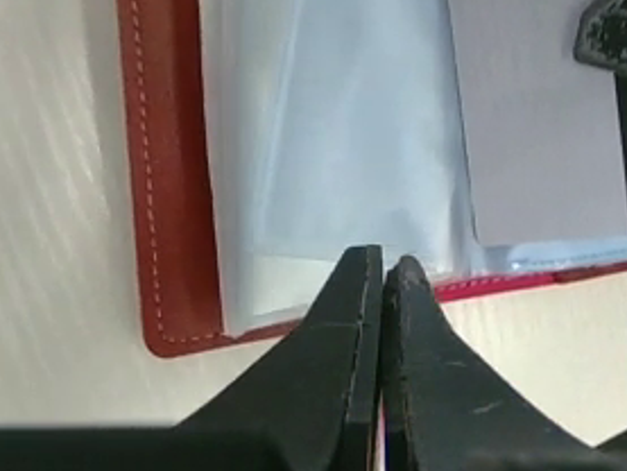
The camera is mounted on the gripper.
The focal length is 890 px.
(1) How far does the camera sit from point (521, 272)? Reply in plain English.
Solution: From the viewpoint of this photo, point (521, 272) is 21.3 centimeters away.
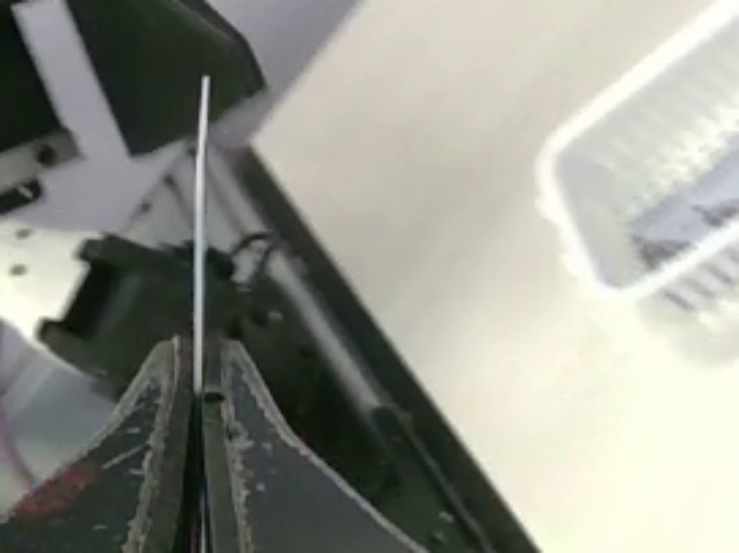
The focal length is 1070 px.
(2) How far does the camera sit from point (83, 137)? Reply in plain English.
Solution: From the viewpoint of this photo, point (83, 137) is 81.1 centimeters away.
